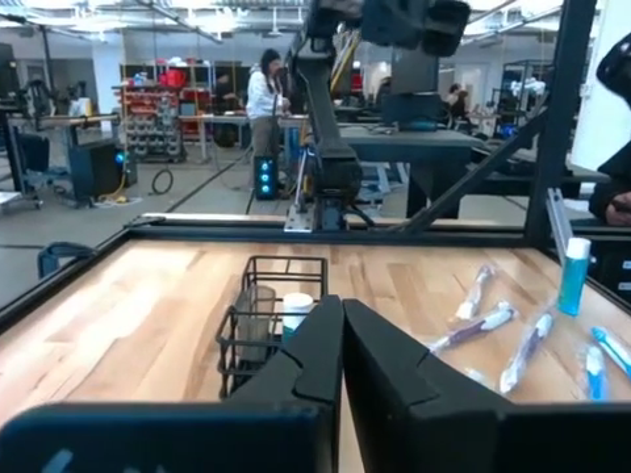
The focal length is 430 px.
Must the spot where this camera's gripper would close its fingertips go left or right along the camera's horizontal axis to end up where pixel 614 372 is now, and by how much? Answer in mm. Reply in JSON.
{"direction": "right", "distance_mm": 286}

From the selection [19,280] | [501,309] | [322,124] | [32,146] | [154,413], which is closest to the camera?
[154,413]

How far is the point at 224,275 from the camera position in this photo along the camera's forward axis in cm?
60.7

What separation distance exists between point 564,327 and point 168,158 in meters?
4.302

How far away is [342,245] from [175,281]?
294 mm

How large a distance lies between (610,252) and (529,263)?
0.209 meters

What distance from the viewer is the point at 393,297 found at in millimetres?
560

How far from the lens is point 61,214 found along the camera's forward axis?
10.602ft

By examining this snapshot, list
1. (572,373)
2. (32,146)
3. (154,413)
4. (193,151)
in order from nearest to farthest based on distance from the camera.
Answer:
(154,413), (572,373), (32,146), (193,151)

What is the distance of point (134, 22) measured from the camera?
3.961 metres

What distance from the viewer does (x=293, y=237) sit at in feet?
2.455

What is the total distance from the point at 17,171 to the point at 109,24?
5.372ft

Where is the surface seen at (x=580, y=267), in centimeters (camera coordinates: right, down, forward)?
(32.0, 3.7, 52.0)

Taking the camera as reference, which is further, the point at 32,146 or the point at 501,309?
the point at 32,146

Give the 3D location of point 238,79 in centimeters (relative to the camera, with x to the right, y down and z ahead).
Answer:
(-77.2, -157.0, 423.6)

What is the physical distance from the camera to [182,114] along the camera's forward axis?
421.1 centimetres

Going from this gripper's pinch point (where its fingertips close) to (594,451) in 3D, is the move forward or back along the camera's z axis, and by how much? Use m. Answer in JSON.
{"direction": "back", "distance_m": 0.073}

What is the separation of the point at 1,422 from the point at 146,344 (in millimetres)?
138

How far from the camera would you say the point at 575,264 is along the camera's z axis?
20.52 inches

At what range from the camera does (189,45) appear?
13.605 ft

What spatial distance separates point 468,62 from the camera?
3826 millimetres

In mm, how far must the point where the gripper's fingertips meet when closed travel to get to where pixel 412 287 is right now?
501

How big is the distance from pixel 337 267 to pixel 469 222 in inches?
12.99

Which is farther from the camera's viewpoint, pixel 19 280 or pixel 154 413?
pixel 19 280

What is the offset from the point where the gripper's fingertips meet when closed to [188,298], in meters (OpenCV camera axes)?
(-0.168, 0.059, 0.424)

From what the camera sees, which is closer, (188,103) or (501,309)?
(501,309)

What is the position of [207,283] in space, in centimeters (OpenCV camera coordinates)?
(-15.0, 6.4, 58.2)
